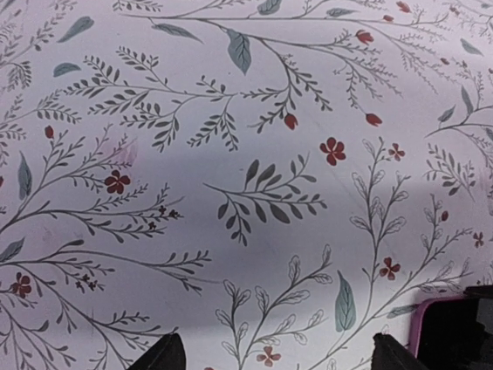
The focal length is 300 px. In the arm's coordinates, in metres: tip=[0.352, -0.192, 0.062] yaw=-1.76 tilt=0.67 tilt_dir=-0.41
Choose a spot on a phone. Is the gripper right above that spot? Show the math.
Phone: pixel (472, 340)
Going straight down, the gripper lands at: (258, 320)
Error right in the image ~ 0.145 m
Error up in the image ~ -0.030 m
Image right, in the arm's axes = (cos(yaw), sin(yaw)) = (cos(-1.76), sin(-1.76)) = (-0.188, -0.982)
Image up, in the arm's axes = (-sin(yaw), cos(yaw)) = (0.982, -0.188)
Move = error right * image right + error up * image up = 0.145 * (-0.188, -0.982) + (-0.030) * (0.982, -0.188) = (-0.057, -0.137) m
Target = tip + move = (0.352, -0.192) + (-0.057, -0.137) = (0.295, -0.329) m
Length of the move = sqrt((-0.057)**2 + (-0.137)**2) = 0.148 m
Lined up (within 0.02 m)? 0.148 >= 0.02, so no
